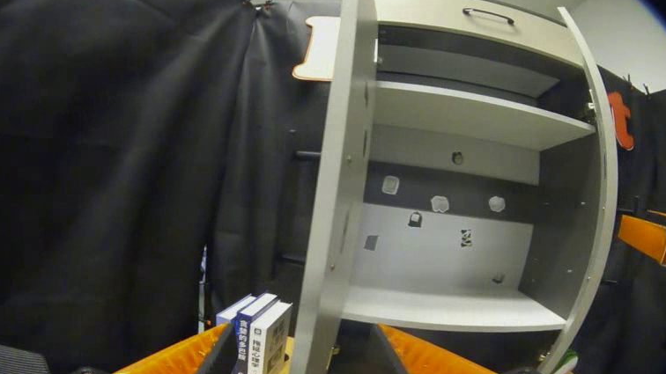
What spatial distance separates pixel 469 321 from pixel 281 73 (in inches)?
35.05

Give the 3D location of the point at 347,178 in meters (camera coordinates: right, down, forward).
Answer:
(0.012, -0.008, 0.227)

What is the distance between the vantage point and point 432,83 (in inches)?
26.98

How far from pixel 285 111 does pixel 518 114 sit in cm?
62.4

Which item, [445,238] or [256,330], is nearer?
[256,330]

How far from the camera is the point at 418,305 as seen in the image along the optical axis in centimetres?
48.0

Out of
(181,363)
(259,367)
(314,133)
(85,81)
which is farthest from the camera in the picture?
(314,133)

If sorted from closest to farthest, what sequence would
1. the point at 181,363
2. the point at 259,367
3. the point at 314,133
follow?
the point at 181,363 → the point at 259,367 → the point at 314,133

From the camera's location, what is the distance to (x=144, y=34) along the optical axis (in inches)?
16.87

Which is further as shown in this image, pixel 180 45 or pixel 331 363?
pixel 180 45

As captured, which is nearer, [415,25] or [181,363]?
[181,363]

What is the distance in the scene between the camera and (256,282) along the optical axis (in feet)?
2.59

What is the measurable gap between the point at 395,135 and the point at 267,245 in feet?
1.64

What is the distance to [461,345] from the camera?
1.734ft

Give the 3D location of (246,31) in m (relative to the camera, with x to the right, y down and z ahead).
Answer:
(-0.284, -0.629, 0.816)

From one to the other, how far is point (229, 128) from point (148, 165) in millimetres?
322

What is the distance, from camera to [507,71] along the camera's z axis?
0.53 metres

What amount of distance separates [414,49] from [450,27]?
12.7 cm

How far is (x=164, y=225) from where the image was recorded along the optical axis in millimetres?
559

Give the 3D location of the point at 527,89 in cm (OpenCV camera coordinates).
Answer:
(52.2, -30.3, 57.7)

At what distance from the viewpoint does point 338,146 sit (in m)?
0.19

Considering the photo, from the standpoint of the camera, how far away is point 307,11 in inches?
33.09

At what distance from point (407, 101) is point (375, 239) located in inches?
14.90
